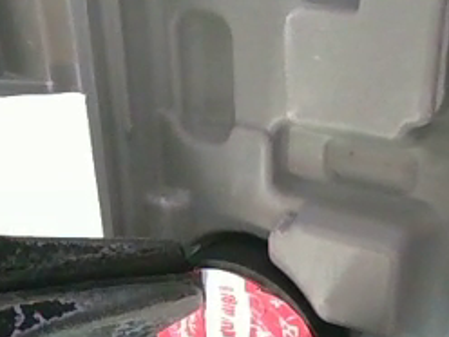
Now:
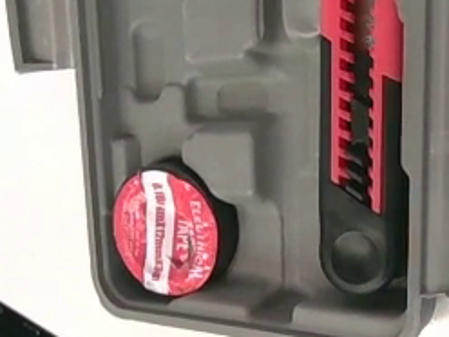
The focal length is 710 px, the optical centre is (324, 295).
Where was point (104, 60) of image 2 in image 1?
[132, 72]
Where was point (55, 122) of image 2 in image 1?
[43, 120]
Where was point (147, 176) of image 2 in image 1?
[212, 276]
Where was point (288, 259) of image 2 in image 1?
out of view
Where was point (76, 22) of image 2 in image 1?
[84, 14]
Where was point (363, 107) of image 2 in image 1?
out of view
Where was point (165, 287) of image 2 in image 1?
out of view
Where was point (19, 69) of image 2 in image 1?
out of view
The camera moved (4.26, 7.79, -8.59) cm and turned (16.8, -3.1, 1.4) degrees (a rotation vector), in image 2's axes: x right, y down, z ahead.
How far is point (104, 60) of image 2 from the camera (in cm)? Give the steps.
In image 1: (132, 72)
Lens distortion: small
Corrected for the turn = (132, 72) rotated by (-16.8, 3.1, -1.4) degrees = (178, 292)
Shift in y = 292 - 60 = 232 px
Pixels from centre = 292 - 295 = -3 px
Depth = (focal length * move down - pixels from centre * move ahead) / shift = (710 * 7.79 - (-3) * (-8.59)) / 232 = (5530.9 - 25.77) / 232 = 5505.13 / 232 = 23.7 cm
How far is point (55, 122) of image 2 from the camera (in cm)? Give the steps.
In image 1: (43, 120)
Lens distortion: small
Corrected for the turn = (43, 120) rotated by (-16.8, 3.1, -1.4) degrees = (92, 339)
Shift in y = 339 - 122 = 217 px
Pixels from centre = 339 - 295 = 44 px
Depth = (focal length * move down - pixels from centre * move ahead) / shift = (710 * 7.79 - 44 * (-8.59)) / 217 = (5530.9 - (-377.96)) / 217 = 5908.86 / 217 = 27.2 cm
